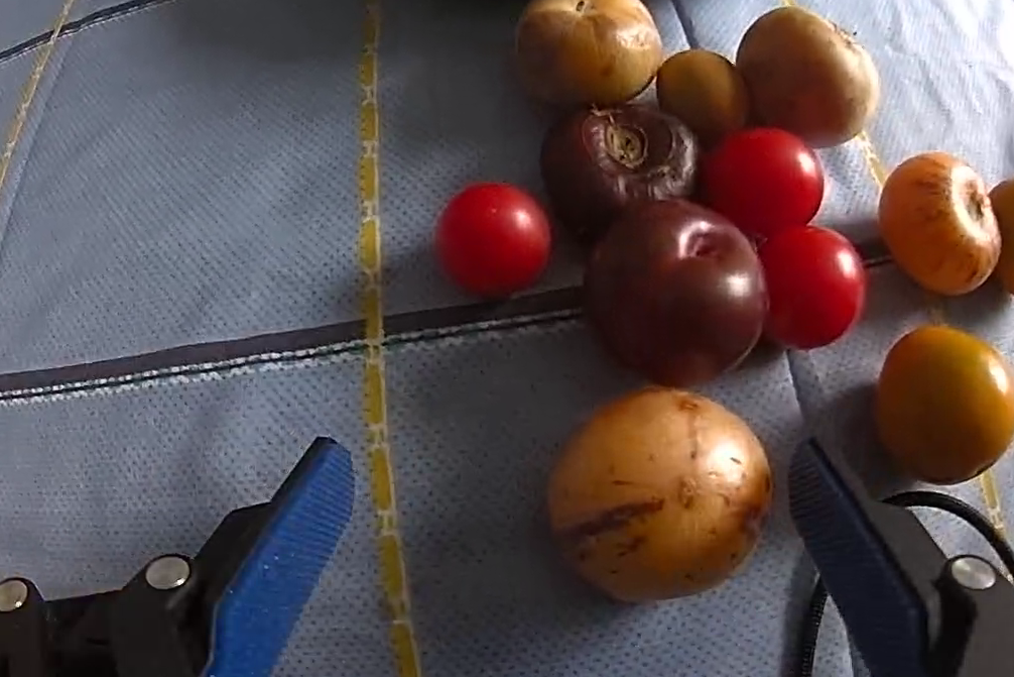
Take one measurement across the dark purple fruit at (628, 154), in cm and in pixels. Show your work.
Physical size ≈ 4.0 cm
Endpoints: (547, 192), (687, 127)
Apparent size = √((687 − 547)² + (192 − 127)²) = 154 px
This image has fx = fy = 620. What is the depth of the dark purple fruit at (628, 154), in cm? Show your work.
Depth = focal length × physical size ÷ apparent size = 620 × 4.0 ÷ 154 = 16.1 cm
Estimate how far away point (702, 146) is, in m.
0.163
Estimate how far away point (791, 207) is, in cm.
14.7
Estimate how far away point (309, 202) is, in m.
0.162
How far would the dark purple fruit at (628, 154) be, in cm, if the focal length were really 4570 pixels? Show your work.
Depth = focal length × physical size ÷ apparent size = 4570 × 4.0 ÷ 154 = 118.7 cm
